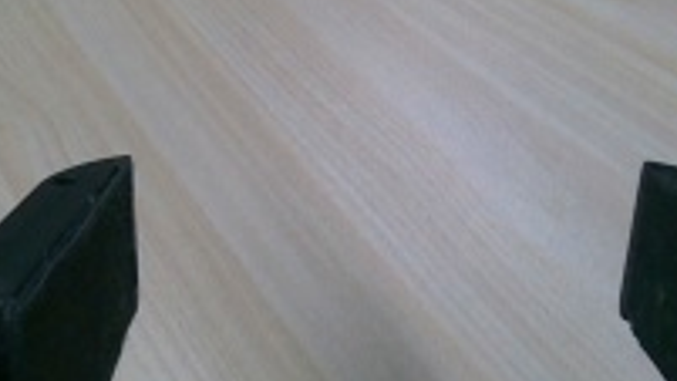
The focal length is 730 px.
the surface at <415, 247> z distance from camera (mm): 177
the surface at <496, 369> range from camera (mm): 160
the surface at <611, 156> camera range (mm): 181
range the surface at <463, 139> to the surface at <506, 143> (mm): 11
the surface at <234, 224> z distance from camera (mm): 188
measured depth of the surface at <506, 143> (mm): 187
